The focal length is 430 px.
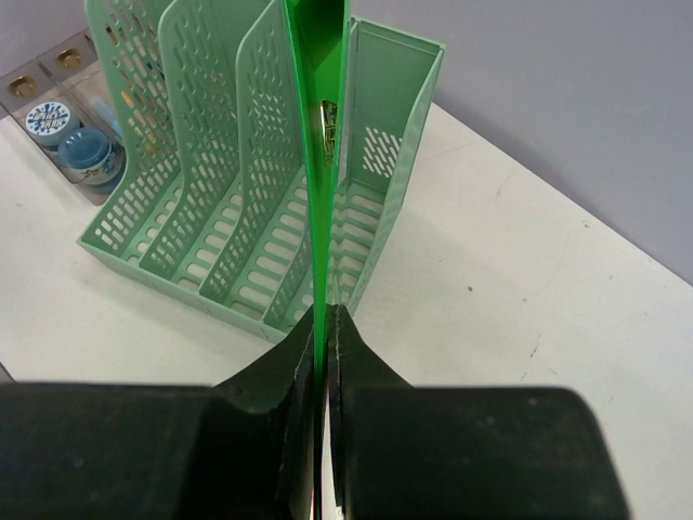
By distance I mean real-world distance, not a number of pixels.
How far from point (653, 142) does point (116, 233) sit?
667mm

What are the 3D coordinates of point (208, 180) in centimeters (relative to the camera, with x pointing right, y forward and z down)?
(-18.2, 55.5, -11.3)

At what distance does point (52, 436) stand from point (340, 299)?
522mm

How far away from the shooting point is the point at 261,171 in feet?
1.647

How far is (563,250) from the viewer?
1.950 feet

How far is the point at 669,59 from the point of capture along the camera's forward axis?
42.1 cm

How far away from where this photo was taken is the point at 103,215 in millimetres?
510

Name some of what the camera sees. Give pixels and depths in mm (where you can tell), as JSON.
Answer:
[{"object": "clear compartment tray", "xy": [64, 130]}, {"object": "mint-green file rack", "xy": [195, 184], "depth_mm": 528}, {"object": "bright green clipboard", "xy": [318, 164]}, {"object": "white desk", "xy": [520, 282], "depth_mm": 576}]

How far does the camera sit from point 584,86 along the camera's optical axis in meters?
0.502

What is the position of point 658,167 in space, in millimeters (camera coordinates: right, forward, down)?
(376, 505, -119)

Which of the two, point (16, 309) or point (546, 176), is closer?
point (16, 309)

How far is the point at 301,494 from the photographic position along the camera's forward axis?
7.4 centimetres

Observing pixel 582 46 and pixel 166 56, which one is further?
pixel 582 46

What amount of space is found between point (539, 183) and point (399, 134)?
0.911ft

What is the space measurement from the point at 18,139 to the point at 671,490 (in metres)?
1.004

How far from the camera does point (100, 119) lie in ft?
2.029

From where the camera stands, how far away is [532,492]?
2.9 centimetres

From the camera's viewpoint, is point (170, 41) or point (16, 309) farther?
point (16, 309)
